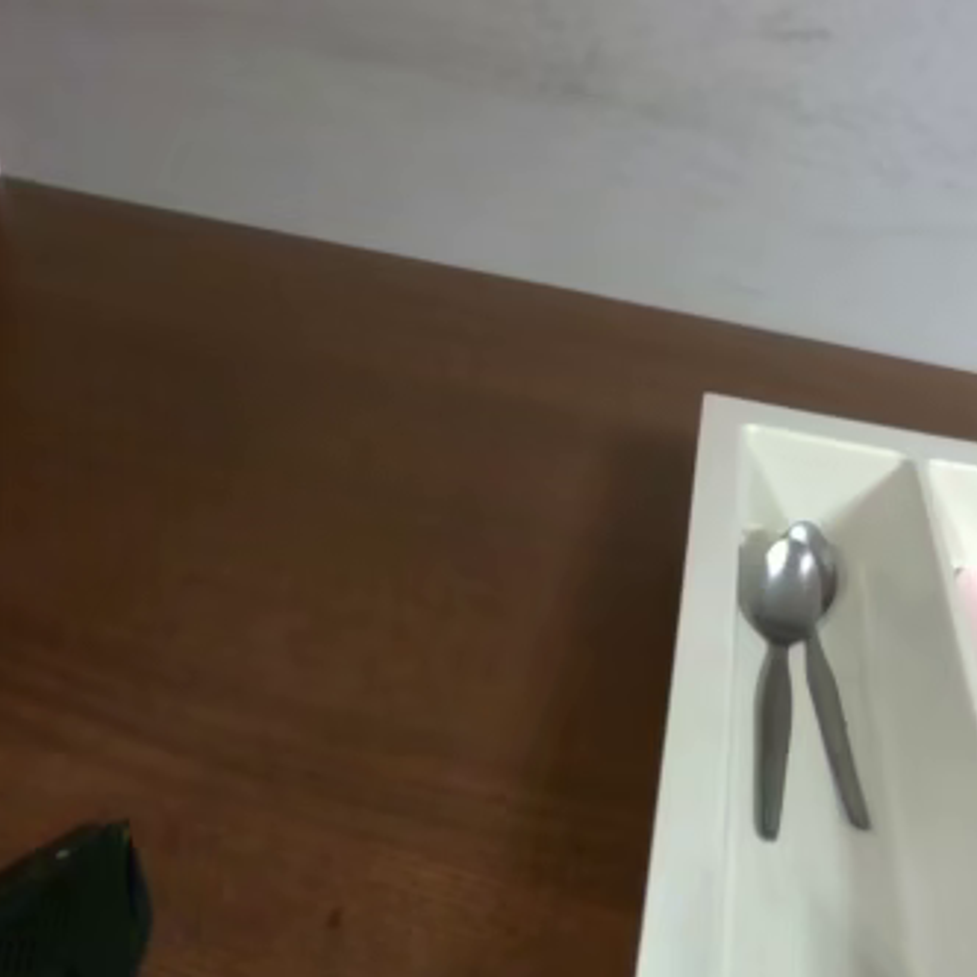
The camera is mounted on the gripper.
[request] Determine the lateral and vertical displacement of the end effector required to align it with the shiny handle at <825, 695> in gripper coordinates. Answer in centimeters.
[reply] Aligning the claw with the shiny handle at <825, 695> in the end effector's frame takes 8.0 cm right and 13.4 cm down.
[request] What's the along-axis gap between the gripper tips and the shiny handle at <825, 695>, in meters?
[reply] About 0.214 m.
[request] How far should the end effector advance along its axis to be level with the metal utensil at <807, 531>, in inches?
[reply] Close to 11.8 in.
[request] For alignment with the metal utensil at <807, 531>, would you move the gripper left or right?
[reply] My answer: right.
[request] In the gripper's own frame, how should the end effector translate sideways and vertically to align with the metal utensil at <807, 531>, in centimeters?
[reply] The gripper should go 8.7 cm right and 10.9 cm down.
